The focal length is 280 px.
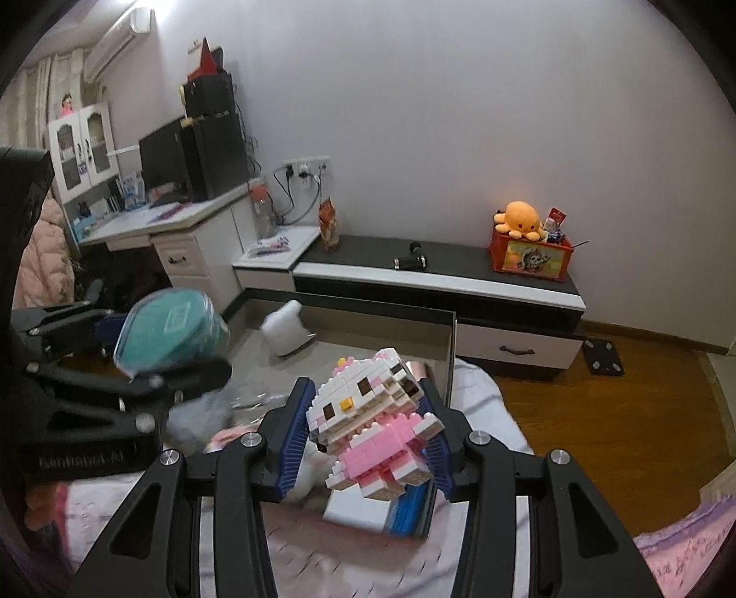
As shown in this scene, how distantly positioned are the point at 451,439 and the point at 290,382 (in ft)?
0.846

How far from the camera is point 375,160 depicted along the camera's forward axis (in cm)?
108.5

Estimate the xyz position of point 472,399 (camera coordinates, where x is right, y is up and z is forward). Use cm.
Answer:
(11.4, -8.8, 27.2)

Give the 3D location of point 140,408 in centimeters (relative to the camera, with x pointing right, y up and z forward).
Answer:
(-8.3, -3.5, 7.7)

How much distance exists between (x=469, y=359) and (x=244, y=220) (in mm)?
1175

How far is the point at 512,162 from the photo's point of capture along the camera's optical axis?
3.027 ft

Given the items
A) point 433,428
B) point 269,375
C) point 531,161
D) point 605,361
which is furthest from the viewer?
point 605,361

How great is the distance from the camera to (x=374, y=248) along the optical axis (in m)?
1.214

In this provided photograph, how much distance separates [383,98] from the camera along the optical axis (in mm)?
898

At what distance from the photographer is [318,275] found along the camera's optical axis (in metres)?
1.082

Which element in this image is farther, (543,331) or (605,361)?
(605,361)

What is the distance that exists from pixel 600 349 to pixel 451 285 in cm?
101.0

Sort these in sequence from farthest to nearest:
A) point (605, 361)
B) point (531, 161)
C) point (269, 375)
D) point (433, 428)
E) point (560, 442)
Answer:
point (605, 361)
point (531, 161)
point (560, 442)
point (269, 375)
point (433, 428)

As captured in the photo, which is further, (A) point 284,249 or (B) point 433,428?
(A) point 284,249

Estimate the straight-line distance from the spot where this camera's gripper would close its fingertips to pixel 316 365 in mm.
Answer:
205

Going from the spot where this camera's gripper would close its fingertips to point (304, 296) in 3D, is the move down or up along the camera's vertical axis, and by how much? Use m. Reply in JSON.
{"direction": "up", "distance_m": 0.060}

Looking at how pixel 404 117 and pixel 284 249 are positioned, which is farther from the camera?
pixel 284 249

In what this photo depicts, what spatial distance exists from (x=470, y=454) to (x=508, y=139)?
4.017 ft

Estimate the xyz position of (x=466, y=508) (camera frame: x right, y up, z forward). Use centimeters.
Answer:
(8.7, -16.2, 18.6)

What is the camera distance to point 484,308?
38.78 inches

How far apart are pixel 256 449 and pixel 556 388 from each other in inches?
52.40

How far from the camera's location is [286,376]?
0.313 metres

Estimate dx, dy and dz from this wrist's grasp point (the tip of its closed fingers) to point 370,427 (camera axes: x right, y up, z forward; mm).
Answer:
(1, 1, -45)

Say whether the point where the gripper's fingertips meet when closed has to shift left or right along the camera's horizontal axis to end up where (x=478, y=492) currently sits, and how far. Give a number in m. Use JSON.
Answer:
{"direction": "right", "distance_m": 0.027}

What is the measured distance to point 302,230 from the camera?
1320mm

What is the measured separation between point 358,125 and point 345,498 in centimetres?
124.0

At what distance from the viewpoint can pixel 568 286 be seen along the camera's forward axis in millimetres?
926
